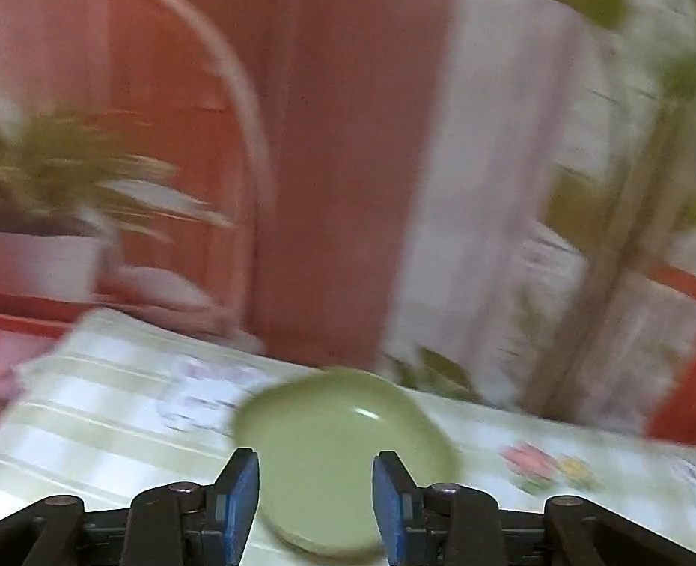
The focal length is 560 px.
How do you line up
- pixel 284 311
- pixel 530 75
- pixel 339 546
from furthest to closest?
pixel 284 311 → pixel 530 75 → pixel 339 546

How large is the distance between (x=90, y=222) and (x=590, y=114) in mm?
394

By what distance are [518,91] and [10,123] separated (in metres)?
0.373

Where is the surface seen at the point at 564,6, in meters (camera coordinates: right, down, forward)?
(0.139, -0.178, 0.307)

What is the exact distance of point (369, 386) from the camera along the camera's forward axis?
1.376 feet

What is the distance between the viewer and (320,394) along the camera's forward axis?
412 mm

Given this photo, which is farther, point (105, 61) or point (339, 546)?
point (105, 61)

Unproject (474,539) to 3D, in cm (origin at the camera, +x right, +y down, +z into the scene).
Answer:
(2.0, 4.0, 8.0)

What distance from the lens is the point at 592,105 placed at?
1.130 ft

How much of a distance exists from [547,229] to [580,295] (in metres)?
0.071

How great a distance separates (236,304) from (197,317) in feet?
0.136

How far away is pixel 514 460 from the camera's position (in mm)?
417

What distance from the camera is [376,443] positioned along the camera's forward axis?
400mm

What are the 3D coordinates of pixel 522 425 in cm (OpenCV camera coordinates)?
(15.2, 12.1, 46.0)

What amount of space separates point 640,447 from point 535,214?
0.247 meters

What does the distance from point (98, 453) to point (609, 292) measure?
41.3 centimetres

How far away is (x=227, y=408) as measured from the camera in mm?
413

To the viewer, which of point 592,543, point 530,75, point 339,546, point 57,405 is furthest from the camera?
point 57,405

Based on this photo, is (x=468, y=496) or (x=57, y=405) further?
(x=57, y=405)

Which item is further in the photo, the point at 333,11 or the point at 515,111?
the point at 515,111

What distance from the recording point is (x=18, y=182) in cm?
40.1

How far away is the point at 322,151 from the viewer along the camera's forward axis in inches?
15.18

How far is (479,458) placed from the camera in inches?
16.29
